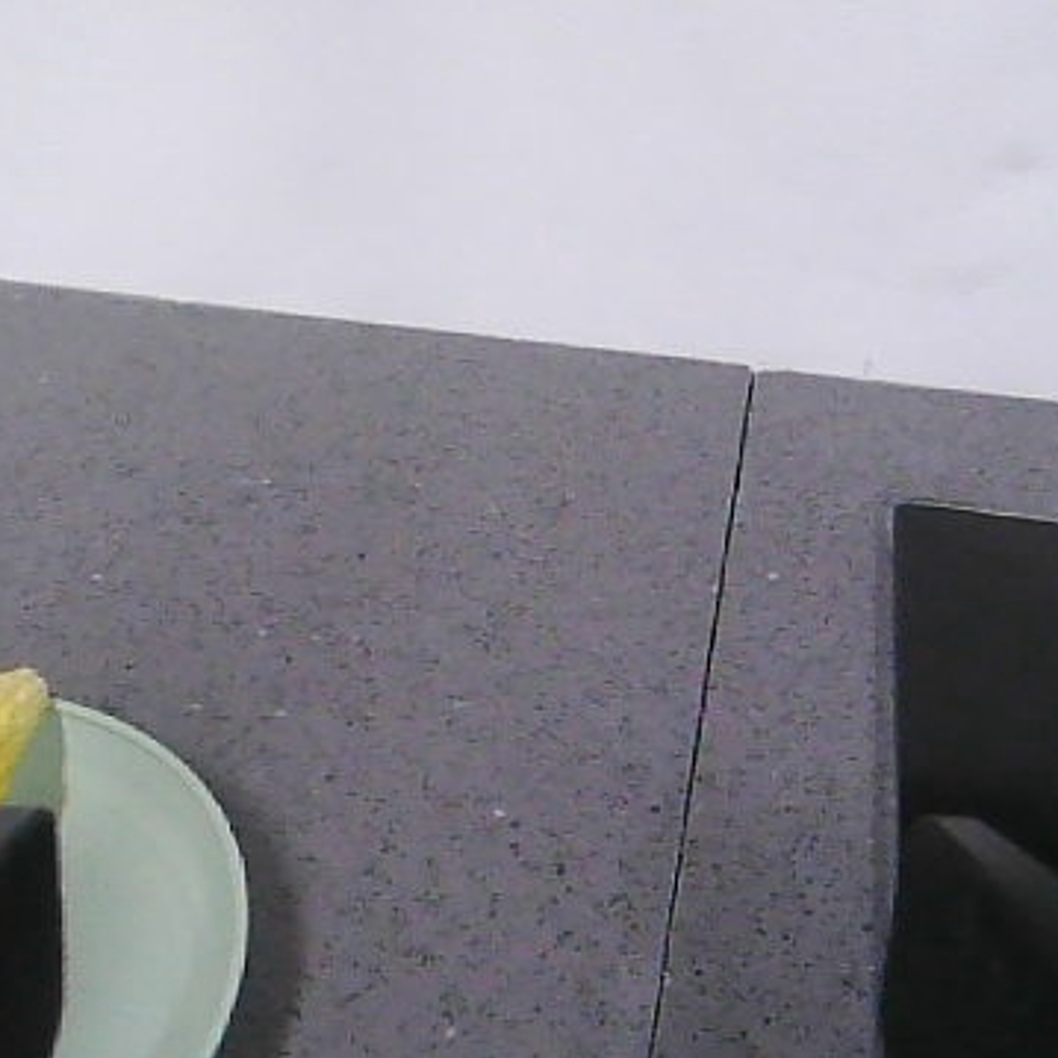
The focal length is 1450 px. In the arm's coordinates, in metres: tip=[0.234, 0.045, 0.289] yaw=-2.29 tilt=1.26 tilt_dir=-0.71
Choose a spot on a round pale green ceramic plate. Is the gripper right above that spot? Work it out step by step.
Round pale green ceramic plate: at (154, 903)
Spot straight below the gripper: below the image
Error right in the image ≈ -0.086 m
Error up in the image ≈ 0.172 m
Image right, in the arm's axes = (cos(yaw), sin(yaw)) = (cos(-2.29), sin(-2.29)) = (-0.659, -0.752)
Image up, in the arm's axes = (-sin(yaw), cos(yaw)) = (0.752, -0.659)
Move = error right * image right + error up * image up = -0.086 * (-0.659, -0.752) + 0.172 * (0.752, -0.659) = (0.186, -0.049) m
New position = tip + move = (0.234, 0.045) + (0.186, -0.049) = (0.420, -0.004) m
Distance to move = sqrt(0.186^2 + (-0.049)^2) = 0.192 m
Lined up (within 0.02 m)? 0.192 >= 0.02, so no
